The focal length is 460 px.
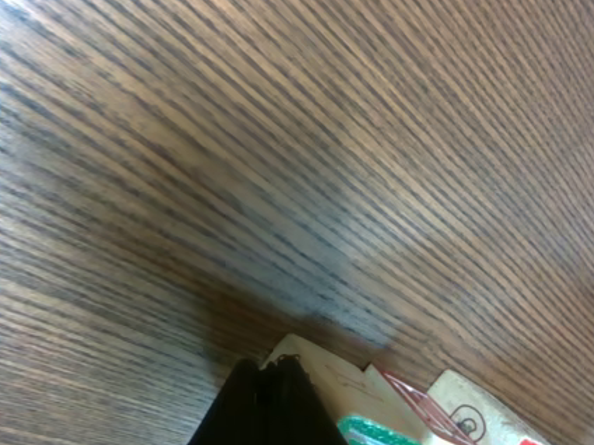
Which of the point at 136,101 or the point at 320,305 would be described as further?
the point at 320,305

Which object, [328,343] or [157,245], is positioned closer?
[157,245]

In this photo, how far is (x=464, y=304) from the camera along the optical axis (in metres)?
0.143

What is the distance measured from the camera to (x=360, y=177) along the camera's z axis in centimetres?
11.1

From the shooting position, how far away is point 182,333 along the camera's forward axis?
0.106 m

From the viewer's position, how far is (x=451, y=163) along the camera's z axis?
4.78 inches

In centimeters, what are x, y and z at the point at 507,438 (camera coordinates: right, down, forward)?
(7.4, 7.7, 16.4)

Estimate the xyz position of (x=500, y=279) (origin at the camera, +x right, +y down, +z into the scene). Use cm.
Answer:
(6.3, 1.8, 14.5)

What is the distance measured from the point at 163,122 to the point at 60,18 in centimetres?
2.5

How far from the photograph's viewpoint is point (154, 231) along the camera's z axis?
9.5 cm

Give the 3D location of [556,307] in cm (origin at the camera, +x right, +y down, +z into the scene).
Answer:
(9.0, 3.0, 16.3)

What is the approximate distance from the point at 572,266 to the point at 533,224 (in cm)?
3.0

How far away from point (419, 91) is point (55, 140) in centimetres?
8.1

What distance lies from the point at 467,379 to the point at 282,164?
10.5 centimetres

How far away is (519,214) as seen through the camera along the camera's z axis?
13.8cm

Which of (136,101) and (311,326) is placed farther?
(311,326)

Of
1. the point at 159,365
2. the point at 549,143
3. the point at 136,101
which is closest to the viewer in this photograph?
the point at 136,101

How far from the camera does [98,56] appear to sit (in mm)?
80

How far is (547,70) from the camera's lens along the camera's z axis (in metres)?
0.124

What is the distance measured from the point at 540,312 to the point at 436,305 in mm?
48

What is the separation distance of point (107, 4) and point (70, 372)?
0.076 m

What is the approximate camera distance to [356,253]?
11.9cm

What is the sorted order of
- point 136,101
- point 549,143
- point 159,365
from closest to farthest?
point 136,101 < point 159,365 < point 549,143
